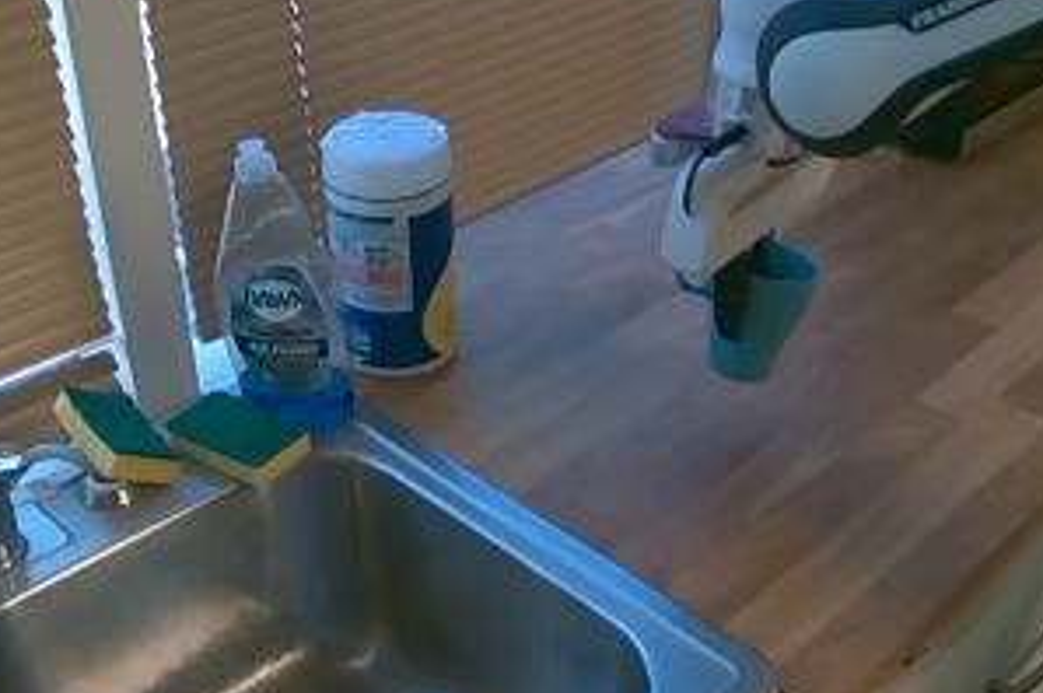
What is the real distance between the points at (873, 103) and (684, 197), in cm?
16.8
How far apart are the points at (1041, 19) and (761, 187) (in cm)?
28.1
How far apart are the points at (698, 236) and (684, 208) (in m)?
0.02
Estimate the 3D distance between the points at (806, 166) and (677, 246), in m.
0.15
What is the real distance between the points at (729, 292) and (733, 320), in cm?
2.6
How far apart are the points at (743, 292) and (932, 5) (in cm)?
33.1
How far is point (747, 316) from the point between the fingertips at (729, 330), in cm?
2.1
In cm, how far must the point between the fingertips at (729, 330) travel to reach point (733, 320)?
2.1
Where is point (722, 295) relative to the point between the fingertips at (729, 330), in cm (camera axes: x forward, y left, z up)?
-2.7, 1.0, 2.7
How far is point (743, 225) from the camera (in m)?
0.99
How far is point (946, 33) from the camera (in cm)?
77.3
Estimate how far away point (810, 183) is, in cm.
106.3
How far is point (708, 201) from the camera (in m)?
0.94
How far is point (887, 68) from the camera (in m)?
0.80
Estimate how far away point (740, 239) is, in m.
0.99
